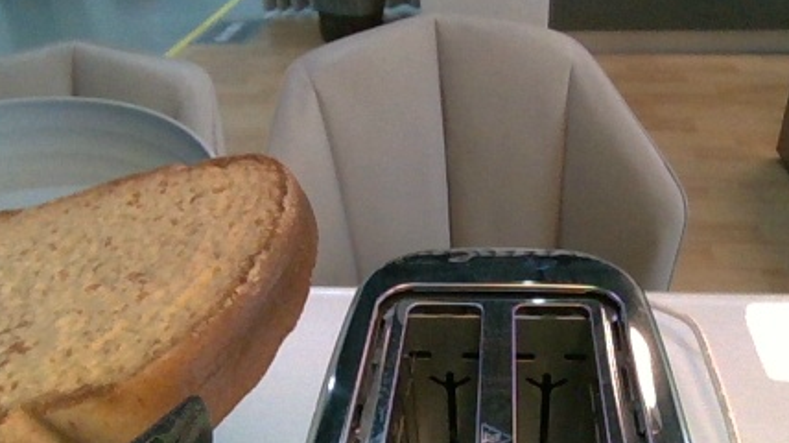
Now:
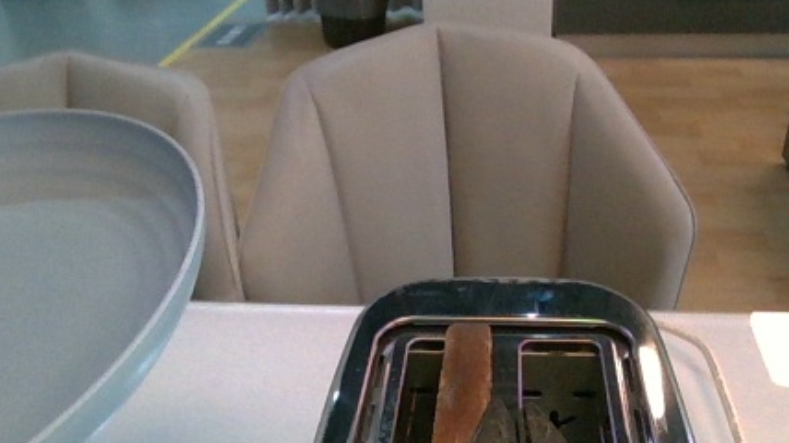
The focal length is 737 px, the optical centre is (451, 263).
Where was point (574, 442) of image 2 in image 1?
[565, 401]
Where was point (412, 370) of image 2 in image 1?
[411, 333]
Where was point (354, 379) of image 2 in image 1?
[356, 341]
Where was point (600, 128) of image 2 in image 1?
[593, 116]
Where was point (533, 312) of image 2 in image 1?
[527, 280]
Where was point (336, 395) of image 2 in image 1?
[338, 360]
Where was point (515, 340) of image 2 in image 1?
[509, 304]
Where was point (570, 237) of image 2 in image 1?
[565, 223]
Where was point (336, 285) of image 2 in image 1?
[336, 270]
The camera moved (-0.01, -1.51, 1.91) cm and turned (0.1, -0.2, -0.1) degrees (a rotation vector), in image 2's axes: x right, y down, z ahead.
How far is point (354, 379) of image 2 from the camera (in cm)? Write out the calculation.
Match in image 1: (356, 341)
Lens distortion: small
With the camera's turn undone = (356, 341) rotated by (-0.1, 0.2, 0.1) degrees = (358, 342)
Shift in y = 342 − 379 = -37 px
Pixels from centre = 342 − 263 = 79 px
Depth = (focal length × move down − pixels from centre × move ahead) ÷ shift = (737 × (-1.51) − 79 × 1.91) ÷ (-37) = (-1112.87 − 150.89) ÷ (-37) = -1263.76 ÷ (-37) = 34.2 cm
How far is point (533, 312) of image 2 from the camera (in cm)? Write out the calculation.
Match in image 1: (527, 280)
Lens distortion: small
With the camera's turn undone = (527, 280) rotated by (-0.1, 0.2, 0.1) degrees = (530, 281)
Shift in y = 281 − 312 = -31 px
Pixels from centre = 281 − 263 = 18 px
Depth = (focal length × move down − pixels from centre × move ahead) ÷ shift = (737 × (-1.51) − 18 × 1.91) ÷ (-31) = (-1112.87 − 34.38) ÷ (-31) = -1147.25 ÷ (-31) = 37.0 cm
